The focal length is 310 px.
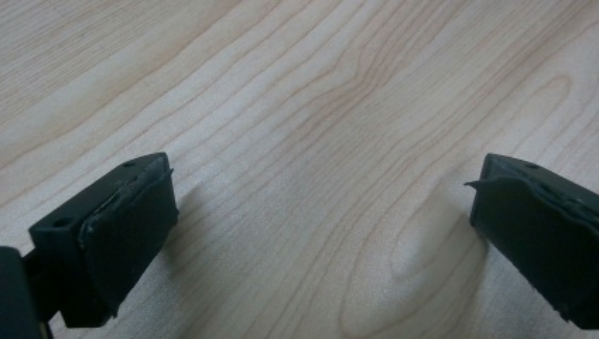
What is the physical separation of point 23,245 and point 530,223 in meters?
0.139

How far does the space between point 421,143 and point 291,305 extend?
68 millimetres

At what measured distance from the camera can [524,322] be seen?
8.5cm

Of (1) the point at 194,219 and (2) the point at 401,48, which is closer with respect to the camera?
(1) the point at 194,219

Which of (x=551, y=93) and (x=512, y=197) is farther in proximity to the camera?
(x=551, y=93)

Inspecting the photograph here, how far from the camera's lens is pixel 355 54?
121 mm

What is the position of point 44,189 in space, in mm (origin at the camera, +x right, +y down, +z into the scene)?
(-84, 7, 100)

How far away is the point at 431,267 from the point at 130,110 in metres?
0.115

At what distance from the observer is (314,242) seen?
0.093m

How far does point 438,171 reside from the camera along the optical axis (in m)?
0.102

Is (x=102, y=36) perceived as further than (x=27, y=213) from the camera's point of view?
Yes

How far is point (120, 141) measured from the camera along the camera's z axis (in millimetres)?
106

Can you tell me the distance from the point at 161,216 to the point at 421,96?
0.097 metres

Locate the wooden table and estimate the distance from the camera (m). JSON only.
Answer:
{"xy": [318, 92], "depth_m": 0.114}

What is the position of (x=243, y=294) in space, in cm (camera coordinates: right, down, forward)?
(-1.6, 3.6, 8.8)

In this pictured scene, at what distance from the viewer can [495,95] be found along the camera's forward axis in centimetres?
11.4

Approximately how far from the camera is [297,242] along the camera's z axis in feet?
0.307

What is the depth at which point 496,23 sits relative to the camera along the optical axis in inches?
5.03
